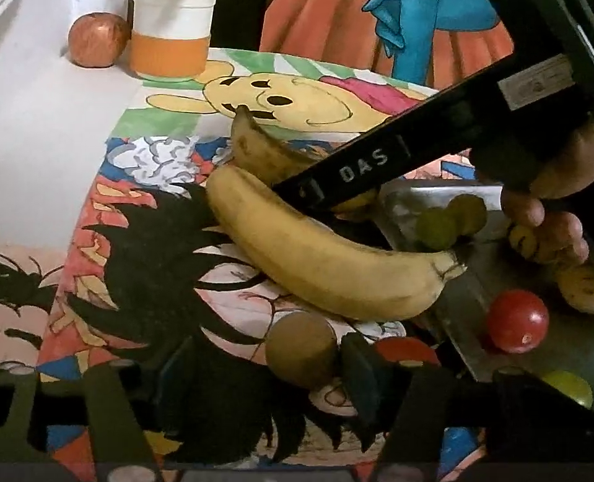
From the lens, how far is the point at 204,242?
0.738 feet

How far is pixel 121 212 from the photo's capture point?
0.231 m

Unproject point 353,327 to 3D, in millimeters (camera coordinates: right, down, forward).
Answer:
(25, 37, 198)

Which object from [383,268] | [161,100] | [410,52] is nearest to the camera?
[383,268]

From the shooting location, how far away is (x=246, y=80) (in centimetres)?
44.8

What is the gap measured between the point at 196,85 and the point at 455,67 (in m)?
0.546

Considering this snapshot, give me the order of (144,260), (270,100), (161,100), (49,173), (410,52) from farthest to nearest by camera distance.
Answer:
(410,52), (270,100), (161,100), (49,173), (144,260)

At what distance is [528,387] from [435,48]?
0.778 metres

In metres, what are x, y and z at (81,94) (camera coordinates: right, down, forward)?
(-0.188, -0.129, 0.358)

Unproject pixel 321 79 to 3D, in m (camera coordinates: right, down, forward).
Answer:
(0.029, -0.176, 0.481)

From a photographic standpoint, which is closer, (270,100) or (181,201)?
(181,201)

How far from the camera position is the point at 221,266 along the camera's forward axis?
21.3 centimetres

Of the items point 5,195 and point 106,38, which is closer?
point 5,195

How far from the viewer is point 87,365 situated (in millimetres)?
150

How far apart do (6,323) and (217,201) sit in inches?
4.44

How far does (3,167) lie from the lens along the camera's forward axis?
24.3cm

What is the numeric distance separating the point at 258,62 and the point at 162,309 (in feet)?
1.254

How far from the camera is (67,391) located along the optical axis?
0.280 feet

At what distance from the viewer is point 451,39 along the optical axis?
2.399 ft

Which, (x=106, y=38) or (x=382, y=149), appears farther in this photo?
(x=106, y=38)

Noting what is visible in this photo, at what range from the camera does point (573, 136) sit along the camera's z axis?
145mm

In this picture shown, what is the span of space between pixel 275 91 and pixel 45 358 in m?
0.350

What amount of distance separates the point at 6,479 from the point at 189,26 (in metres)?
0.414
